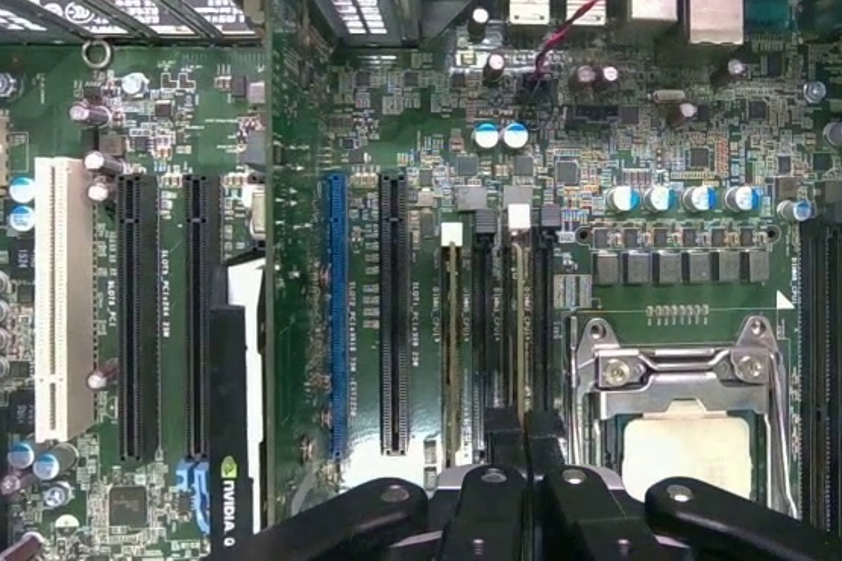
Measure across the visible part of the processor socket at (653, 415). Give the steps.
Real size ≈ 7.4 cm
Edge pixels: (569, 415), (788, 415)
Size in the image = 788 − 569 = 219 px
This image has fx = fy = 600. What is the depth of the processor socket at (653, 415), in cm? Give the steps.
Distance = focal length × real size ÷ size in the image = 600 × 7.4 ÷ 219 = 20.3 cm
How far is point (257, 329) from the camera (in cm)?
12.9
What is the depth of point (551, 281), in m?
0.200
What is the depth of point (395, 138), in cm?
20.0
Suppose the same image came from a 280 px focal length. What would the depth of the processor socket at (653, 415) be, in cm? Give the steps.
Distance = focal length × real size ÷ size in the image = 280 × 7.4 ÷ 219 = 9.5 cm
